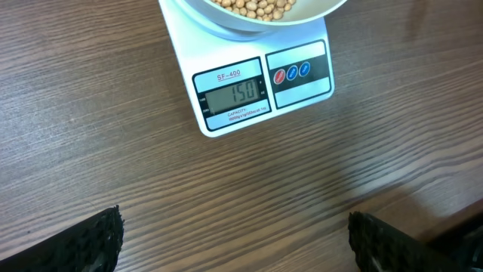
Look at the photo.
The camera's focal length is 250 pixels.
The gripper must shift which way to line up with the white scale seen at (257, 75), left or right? Right.
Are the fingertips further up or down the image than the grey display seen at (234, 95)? Down.
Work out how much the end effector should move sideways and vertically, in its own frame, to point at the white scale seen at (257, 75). Right 2 cm; up 2 cm.
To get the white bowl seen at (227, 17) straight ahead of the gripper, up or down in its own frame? Up.
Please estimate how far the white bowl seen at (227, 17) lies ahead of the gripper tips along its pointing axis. 10 cm.
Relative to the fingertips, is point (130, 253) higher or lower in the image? Lower.
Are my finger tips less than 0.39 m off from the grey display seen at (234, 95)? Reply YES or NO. YES.
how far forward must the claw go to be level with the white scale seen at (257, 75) 17 cm.
